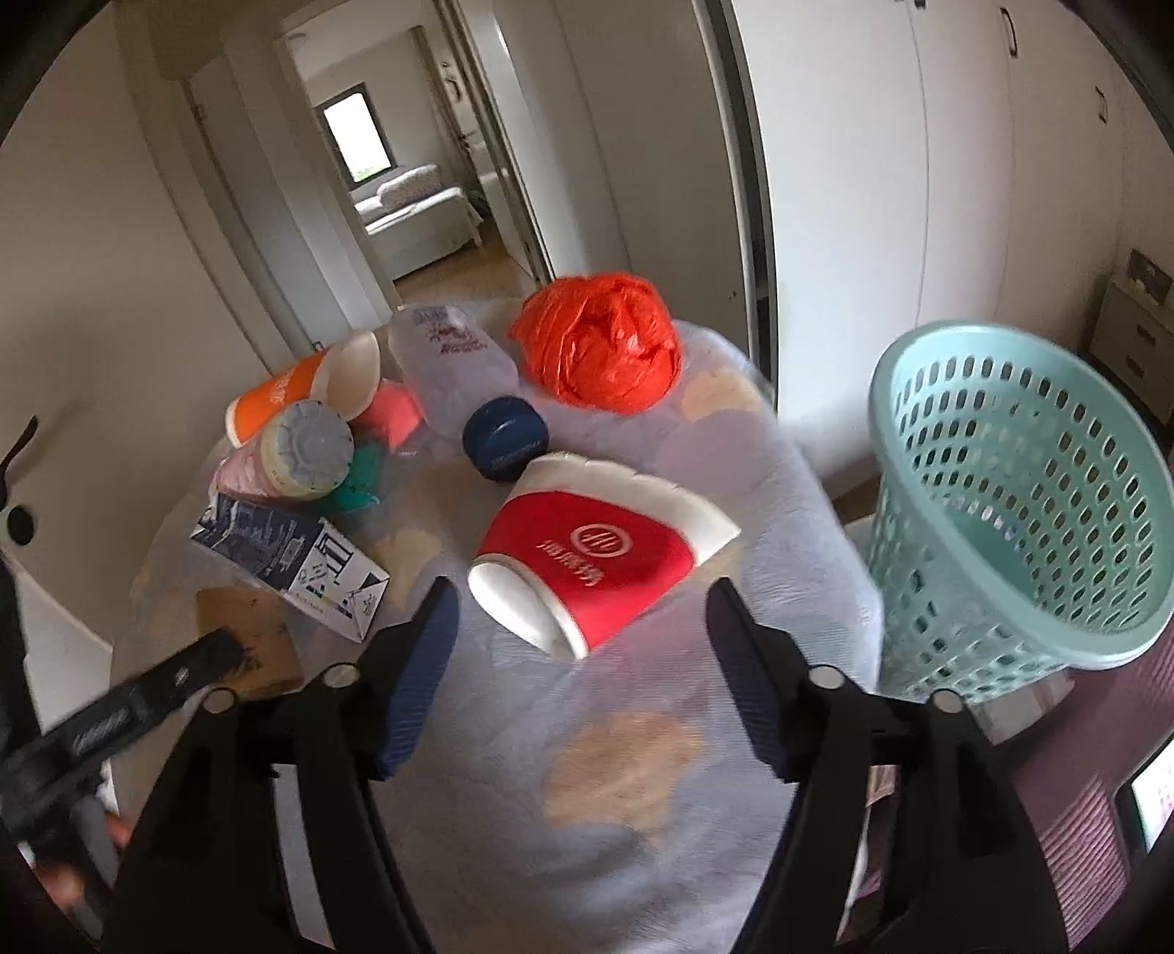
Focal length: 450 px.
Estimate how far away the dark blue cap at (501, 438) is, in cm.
20.4
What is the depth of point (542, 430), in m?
0.207
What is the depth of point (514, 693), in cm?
15.0
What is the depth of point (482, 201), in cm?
329.1
